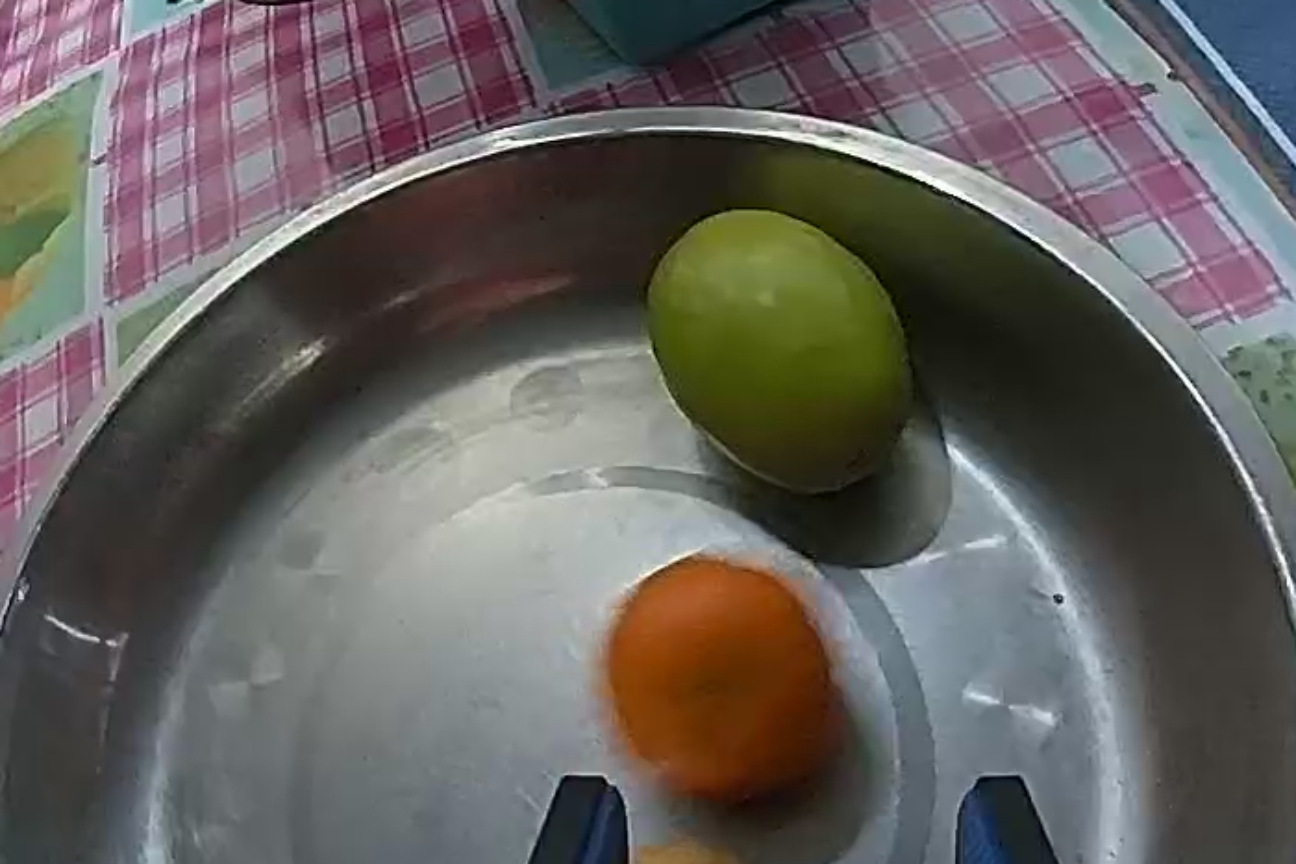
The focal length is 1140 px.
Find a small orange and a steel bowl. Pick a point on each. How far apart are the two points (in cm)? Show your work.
Small orange: pixel (719, 679), depth ≈ 15.7 cm
Steel bowl: pixel (287, 654), depth ≈ 19.9 cm
Difference in the image plane ≈ 8.4 cm
Depth difference = 19.9 - 15.7 = 4.2 cm
Distance = √(difference in the image plane² + depth difference²) = √(8.4² + 4.2²) = 9.4 cm
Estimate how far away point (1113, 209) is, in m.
0.217
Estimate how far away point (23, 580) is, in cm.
17.7
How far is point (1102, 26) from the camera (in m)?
0.240
